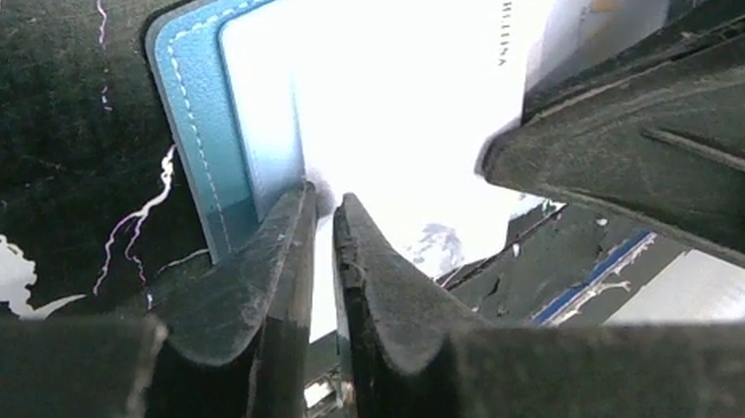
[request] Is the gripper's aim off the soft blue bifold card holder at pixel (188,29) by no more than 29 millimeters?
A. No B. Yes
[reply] A
